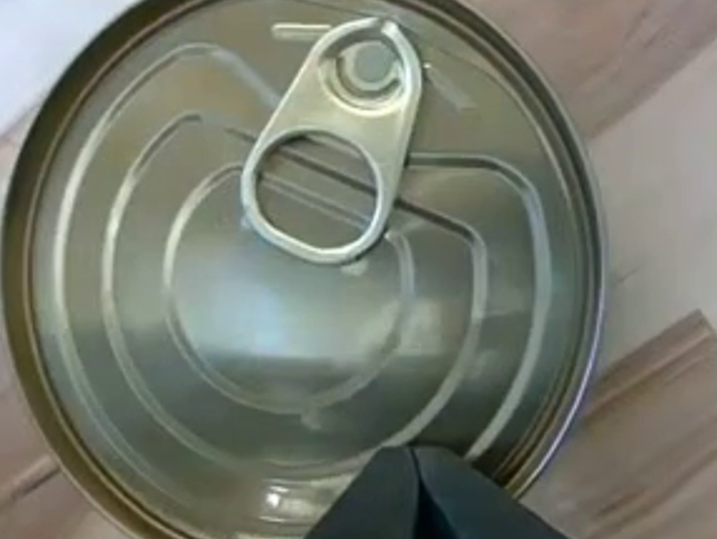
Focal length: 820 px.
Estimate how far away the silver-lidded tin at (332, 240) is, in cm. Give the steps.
Physical span ~ 9.3 cm
Edge pixels: (12, 349), (584, 155)
Apparent span = sqrt((584 - 12)**2 + (349 - 155)**2) = 604 px
Distance = focal length * physical span / apparent span = 820 * 9.3 / 604 = 12.6 cm
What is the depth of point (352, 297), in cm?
12.1
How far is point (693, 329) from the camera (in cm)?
12.5
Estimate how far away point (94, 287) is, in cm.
12.7
